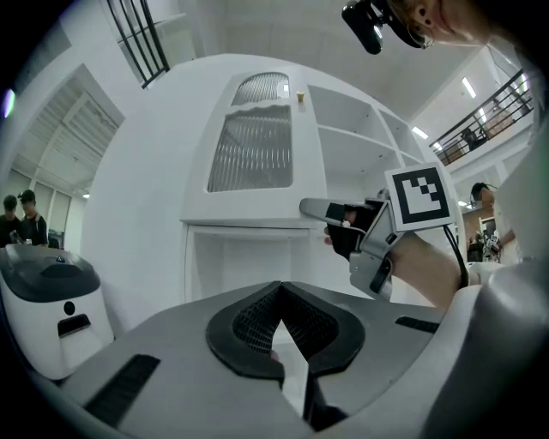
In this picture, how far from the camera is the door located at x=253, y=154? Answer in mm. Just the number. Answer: 279
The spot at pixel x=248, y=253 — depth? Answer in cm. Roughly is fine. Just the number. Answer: 46
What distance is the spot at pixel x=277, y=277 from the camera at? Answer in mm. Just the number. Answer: 449
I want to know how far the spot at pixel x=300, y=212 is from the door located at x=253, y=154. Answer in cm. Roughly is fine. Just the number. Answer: 18
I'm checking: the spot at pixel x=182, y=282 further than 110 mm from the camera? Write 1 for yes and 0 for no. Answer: 1
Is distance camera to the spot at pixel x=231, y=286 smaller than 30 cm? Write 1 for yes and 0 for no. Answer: 0
